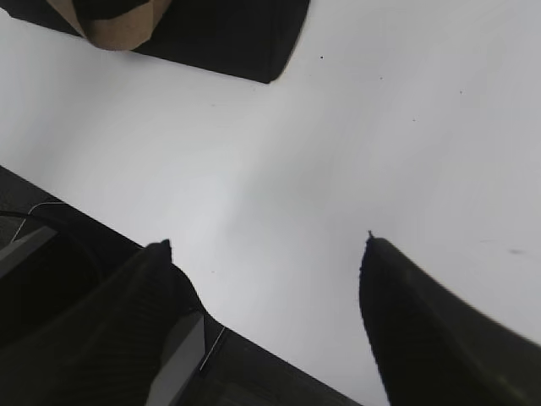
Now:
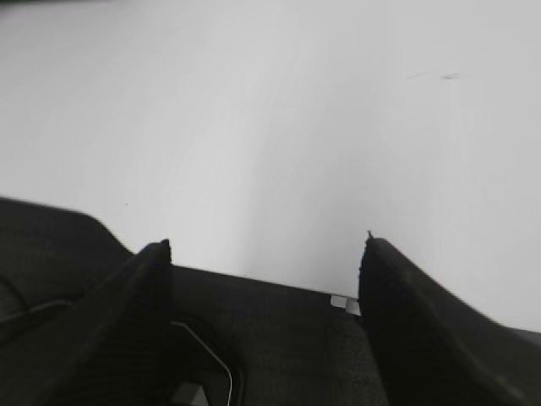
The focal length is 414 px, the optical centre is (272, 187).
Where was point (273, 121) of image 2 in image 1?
[344, 243]
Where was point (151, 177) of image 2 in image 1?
[231, 257]
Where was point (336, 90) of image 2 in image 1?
[406, 234]
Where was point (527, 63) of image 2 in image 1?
out of view
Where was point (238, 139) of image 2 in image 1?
[310, 249]
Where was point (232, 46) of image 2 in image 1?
[332, 162]
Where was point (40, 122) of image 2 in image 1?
[153, 178]
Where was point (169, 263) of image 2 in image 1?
on the gripper
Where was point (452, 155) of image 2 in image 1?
hidden
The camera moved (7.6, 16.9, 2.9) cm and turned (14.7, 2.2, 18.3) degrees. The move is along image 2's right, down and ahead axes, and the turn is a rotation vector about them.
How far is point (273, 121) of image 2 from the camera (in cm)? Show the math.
In image 1: (344, 243)
Lens distortion: small
With the camera's turn undone = (344, 243) rotated by (-14.7, -2.2, -18.3) degrees = (364, 330)
Disparity in y = 330 - 121 = 209 px
Pixels from centre = 330 - 187 = 143 px
Depth = (focal length * move down - pixels from centre * move ahead) / disparity = (414 * 16.9 - 143 * 2.9) / 209 = (6996.6 - 414.7) / 209 = 6581.9 / 209 = 31.5 cm
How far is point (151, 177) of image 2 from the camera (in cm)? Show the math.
In image 1: (231, 257)
Lens distortion: small
With the camera's turn undone = (231, 257) rotated by (-14.7, -2.2, -18.3) degrees = (255, 386)
Disparity in y = 386 - 177 = 209 px
Pixels from centre = 386 - 187 = 199 px
Depth = (focal length * move down - pixels from centre * move ahead) / disparity = (414 * 16.9 - 199 * 2.9) / 209 = (6996.6 - 577.1) / 209 = 6419.5 / 209 = 30.7 cm
